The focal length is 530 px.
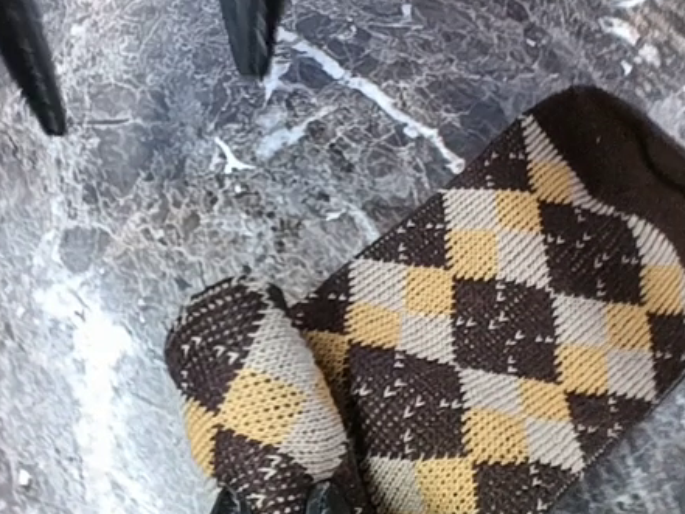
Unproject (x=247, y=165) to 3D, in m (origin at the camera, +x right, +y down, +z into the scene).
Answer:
(-0.027, -0.026, 0.149)

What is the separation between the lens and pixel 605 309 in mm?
115

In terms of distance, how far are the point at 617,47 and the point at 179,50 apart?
160 mm

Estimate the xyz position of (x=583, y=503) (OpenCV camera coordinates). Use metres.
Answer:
(0.055, 0.054, 0.102)

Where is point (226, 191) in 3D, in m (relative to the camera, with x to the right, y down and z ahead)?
(-0.033, -0.018, 0.146)

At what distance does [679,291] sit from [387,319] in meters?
0.07

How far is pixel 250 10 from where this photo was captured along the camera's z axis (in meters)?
0.11

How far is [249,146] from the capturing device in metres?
0.15

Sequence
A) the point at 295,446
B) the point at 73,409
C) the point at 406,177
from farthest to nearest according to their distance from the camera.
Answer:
the point at 406,177, the point at 73,409, the point at 295,446

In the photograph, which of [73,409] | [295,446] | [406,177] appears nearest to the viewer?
[295,446]

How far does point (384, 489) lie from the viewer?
99 mm

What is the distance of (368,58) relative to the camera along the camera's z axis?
0.17 m

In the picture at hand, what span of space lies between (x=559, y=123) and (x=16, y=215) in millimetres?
167

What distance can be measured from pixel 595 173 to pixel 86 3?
21.5 centimetres

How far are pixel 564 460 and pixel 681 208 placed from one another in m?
0.07

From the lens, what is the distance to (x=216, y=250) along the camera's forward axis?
137 mm

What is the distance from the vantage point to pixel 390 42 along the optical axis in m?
0.17

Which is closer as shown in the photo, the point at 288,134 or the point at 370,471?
the point at 370,471

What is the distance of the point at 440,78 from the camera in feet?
0.53

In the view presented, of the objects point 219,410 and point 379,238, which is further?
point 379,238

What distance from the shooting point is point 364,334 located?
0.12m

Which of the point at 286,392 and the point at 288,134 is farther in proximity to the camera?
the point at 288,134
